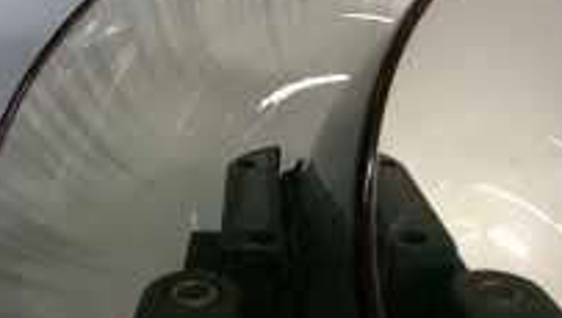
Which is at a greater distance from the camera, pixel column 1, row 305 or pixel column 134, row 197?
Of pixel column 1, row 305 and pixel column 134, row 197, the more distant from the viewpoint is pixel column 134, row 197.
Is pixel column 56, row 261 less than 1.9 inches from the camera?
No
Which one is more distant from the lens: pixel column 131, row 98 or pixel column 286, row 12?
Comparing pixel column 286, row 12 and pixel column 131, row 98, the more distant object is pixel column 286, row 12.
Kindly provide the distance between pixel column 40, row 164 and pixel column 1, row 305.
As the crow flies, pixel column 40, row 164 to pixel column 1, row 305 is 1 inch.
